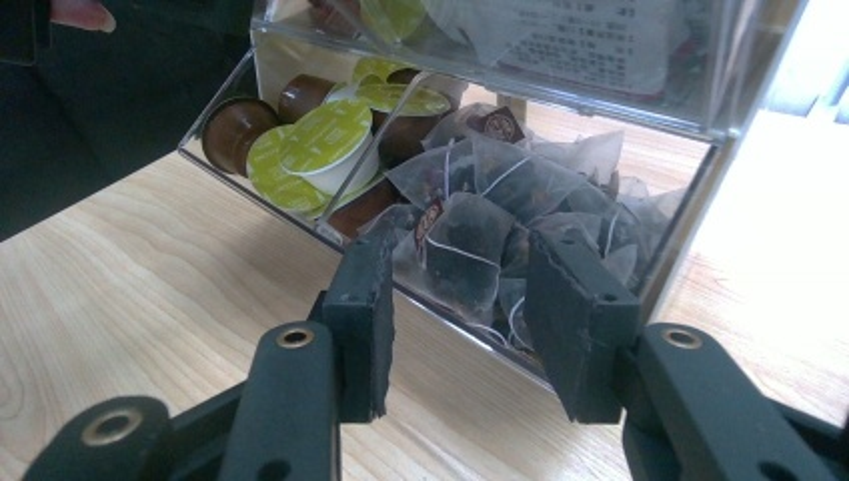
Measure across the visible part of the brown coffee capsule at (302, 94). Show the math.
Actual span ≈ 3.5 cm
Edges: (280, 117), (318, 79)
Apparent span = √((318 − 280)² + (117 − 79)²) = 54 px
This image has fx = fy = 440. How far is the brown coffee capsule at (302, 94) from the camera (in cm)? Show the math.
Distance from the camera = focal length × actual span / apparent span = 440 × 3.5 / 54 = 28.5 cm
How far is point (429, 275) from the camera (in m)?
0.18
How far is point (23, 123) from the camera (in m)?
0.85
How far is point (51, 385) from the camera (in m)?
0.24
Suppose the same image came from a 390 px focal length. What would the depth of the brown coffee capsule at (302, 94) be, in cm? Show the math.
Distance from the camera = focal length × actual span / apparent span = 390 × 3.5 / 54 = 25.3 cm
